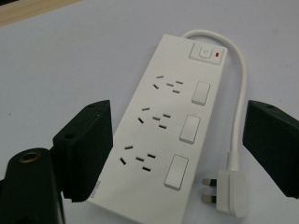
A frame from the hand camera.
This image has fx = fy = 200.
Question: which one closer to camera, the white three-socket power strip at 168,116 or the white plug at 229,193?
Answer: The white plug.

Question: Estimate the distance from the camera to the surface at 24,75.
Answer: 0.29 meters.

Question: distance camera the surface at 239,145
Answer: 0.21 meters.

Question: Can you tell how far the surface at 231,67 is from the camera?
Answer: 0.26 meters.

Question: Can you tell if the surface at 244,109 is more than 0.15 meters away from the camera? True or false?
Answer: True.

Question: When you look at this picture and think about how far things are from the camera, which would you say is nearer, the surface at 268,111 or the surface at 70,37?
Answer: The surface at 268,111.

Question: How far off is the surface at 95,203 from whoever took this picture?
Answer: 0.18 meters.

